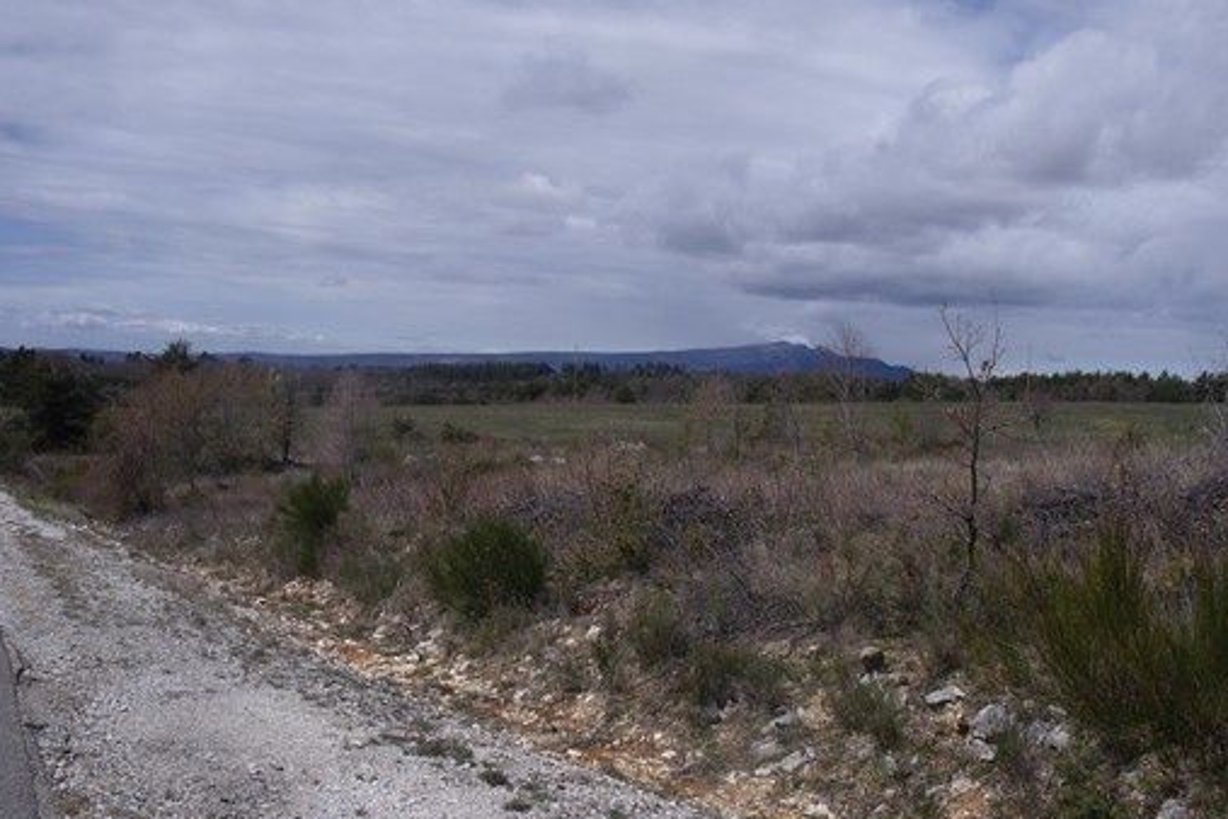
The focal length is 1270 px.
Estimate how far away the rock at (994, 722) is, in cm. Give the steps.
Opposite edges: (974, 737), (1007, 706)
True size ≈ 30.8 cm
Apparent size = √((1007 - 974)² + (737 - 706)²) = 45 px
Depth = focal length · true size / apparent size = 1270 · 30.8 / 45 = 869.2 cm
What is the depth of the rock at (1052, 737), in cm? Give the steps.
Opposite edges: (1027, 731), (1072, 739)
True size ≈ 29.5 cm
Apparent size = √((1072 - 1027)² + (739 - 731)²) = 46 px
Depth = focal length · true size / apparent size = 1270 · 29.5 / 46 = 814.5 cm
